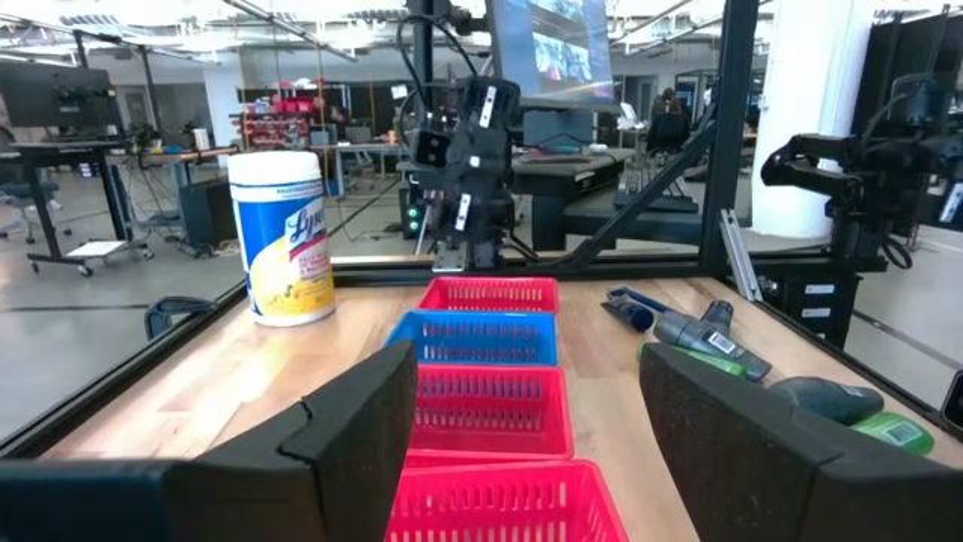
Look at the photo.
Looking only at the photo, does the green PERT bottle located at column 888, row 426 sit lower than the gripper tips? Yes.
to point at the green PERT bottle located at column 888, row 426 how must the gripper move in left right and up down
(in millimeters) 277 millimetres right / 164 millimetres down.
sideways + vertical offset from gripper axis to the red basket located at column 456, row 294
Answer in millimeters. 43 millimetres left / 143 millimetres down.
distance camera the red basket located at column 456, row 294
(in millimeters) About 525 millimetres.
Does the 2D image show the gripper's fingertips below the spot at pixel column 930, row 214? Yes.
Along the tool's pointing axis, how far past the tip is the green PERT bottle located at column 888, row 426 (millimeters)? About 191 millimetres.
